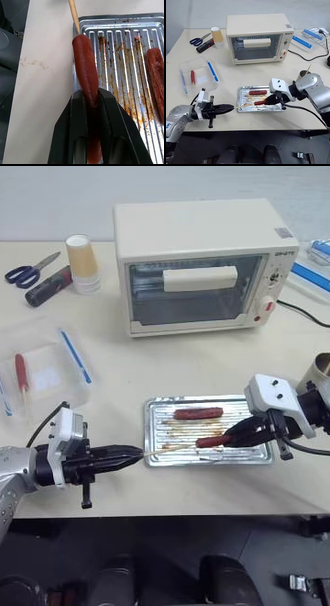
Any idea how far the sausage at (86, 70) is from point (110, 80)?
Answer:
9.2 centimetres
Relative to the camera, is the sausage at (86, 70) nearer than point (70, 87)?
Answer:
Yep
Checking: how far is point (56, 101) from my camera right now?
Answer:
17.1 centimetres
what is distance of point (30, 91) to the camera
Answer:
17.4 centimetres
